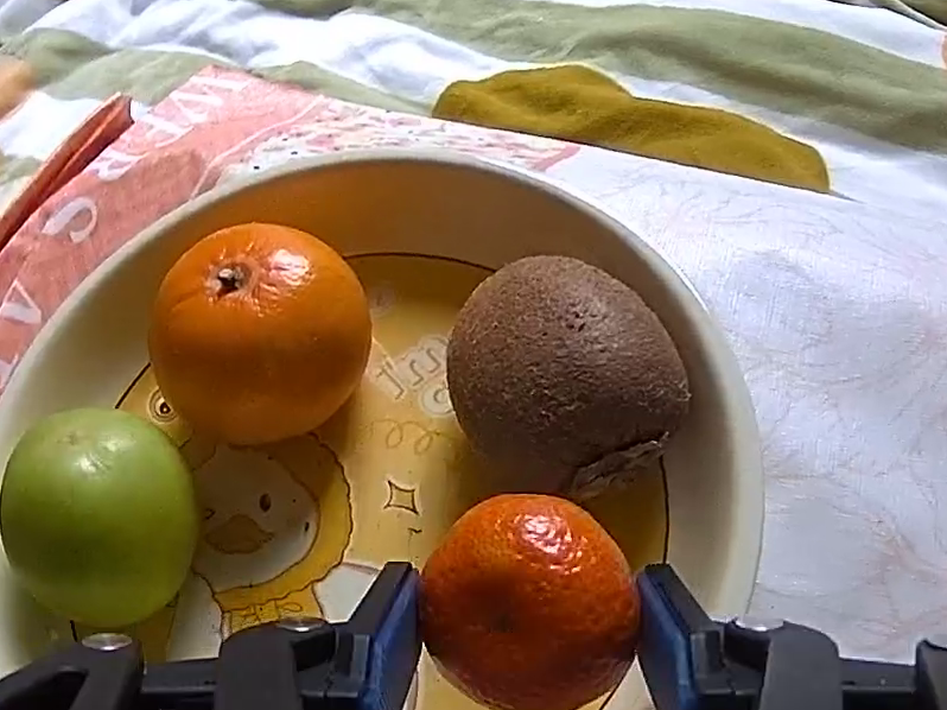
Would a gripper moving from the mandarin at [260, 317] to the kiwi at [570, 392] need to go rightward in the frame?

yes

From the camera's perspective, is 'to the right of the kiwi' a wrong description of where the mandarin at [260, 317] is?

yes

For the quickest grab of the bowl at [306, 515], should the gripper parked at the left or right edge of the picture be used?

left

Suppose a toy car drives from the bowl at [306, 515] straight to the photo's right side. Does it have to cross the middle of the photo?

yes

